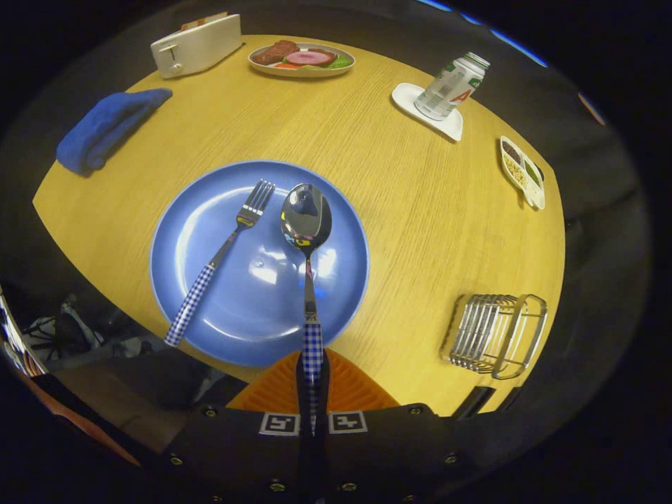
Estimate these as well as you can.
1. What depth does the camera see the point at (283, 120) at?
~10.0 inches
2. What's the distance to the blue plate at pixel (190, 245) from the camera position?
~7.7 inches
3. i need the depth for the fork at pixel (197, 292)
~6.8 inches
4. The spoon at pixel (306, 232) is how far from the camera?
~6.8 inches
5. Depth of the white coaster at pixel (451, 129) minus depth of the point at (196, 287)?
~5.1 inches
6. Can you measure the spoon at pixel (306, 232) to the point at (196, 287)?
~4.5 inches
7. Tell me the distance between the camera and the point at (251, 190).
~8.5 inches
